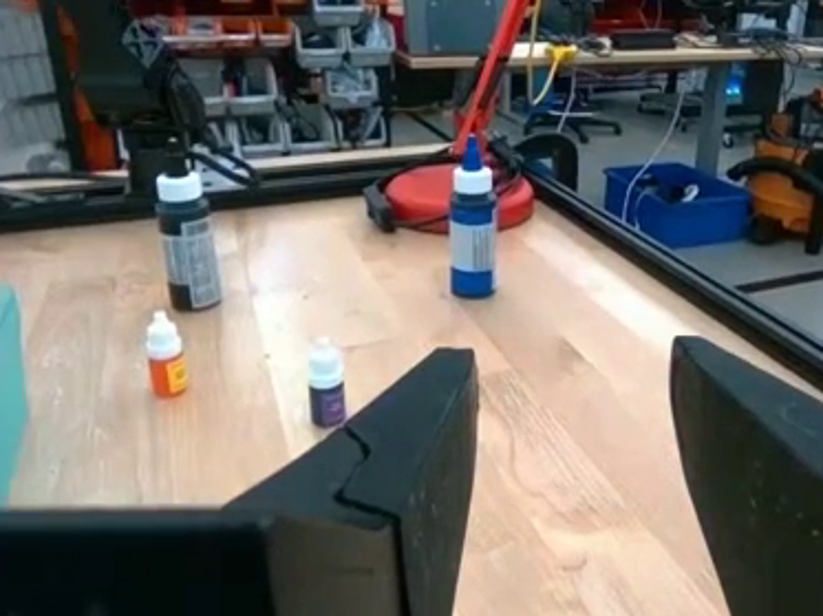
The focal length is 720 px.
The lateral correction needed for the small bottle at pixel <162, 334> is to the left.
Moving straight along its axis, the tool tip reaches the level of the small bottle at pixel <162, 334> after 0.26 meters.
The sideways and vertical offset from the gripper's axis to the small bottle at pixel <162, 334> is 0.20 meters to the left and 0.13 meters down.
